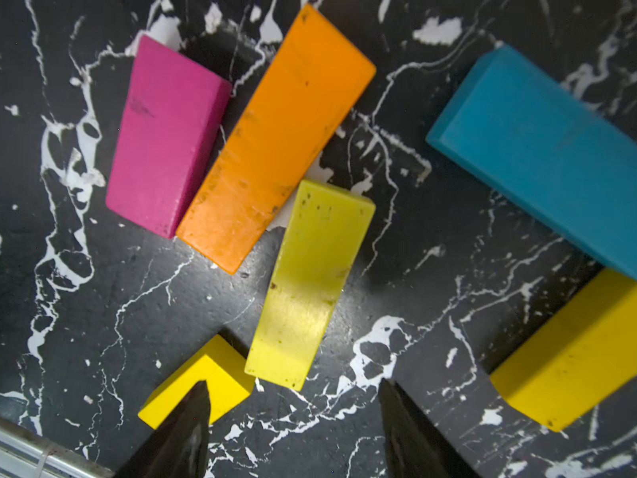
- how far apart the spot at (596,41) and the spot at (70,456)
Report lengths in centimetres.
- roughly 34 cm
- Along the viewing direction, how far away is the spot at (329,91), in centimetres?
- roughly 9 cm
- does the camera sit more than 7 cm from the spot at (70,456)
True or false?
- true
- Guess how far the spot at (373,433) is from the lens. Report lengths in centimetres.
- roughly 15 cm
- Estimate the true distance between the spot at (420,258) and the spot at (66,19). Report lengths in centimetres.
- roughly 16 cm
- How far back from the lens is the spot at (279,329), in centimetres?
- roughly 11 cm
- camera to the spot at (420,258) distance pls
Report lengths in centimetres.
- roughly 12 cm
